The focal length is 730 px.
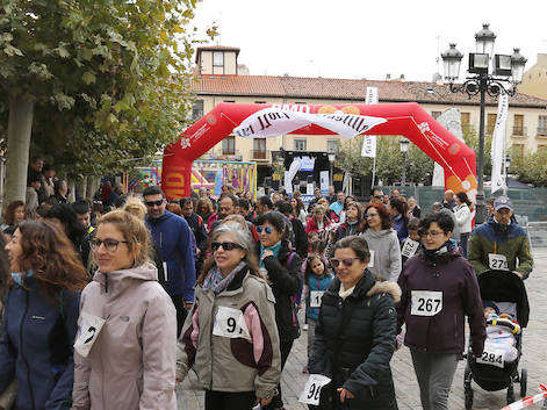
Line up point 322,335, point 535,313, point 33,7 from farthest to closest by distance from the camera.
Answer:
point 535,313 → point 33,7 → point 322,335

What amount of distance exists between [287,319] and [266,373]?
1664 millimetres

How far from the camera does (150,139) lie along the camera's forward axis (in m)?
16.9

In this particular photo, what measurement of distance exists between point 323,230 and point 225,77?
6228cm

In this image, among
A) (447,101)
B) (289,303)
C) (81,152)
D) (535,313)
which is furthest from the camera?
(447,101)

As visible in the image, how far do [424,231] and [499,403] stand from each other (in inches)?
92.6

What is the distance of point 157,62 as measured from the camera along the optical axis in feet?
29.0

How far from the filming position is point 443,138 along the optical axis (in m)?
15.2

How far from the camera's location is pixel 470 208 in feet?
46.0

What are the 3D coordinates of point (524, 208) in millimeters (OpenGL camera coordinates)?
(9020, -132, -26242)

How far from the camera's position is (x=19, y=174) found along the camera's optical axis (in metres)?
9.22

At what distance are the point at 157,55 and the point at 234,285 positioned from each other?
5.46m

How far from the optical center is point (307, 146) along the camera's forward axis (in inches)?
2921

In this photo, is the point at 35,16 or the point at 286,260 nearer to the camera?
the point at 286,260

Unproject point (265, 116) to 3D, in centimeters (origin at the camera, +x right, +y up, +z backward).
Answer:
(-17, 192, -1602)

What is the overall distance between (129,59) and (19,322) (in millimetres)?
5692

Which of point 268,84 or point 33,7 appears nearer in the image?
point 33,7

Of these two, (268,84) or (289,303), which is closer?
(289,303)

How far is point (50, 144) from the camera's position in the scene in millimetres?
13122

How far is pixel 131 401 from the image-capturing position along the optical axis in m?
3.13

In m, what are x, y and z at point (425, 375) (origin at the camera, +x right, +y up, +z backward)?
(1.06, -1.19, -5.07)

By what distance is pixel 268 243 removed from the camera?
5.91m

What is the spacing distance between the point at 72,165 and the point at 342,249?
1281cm
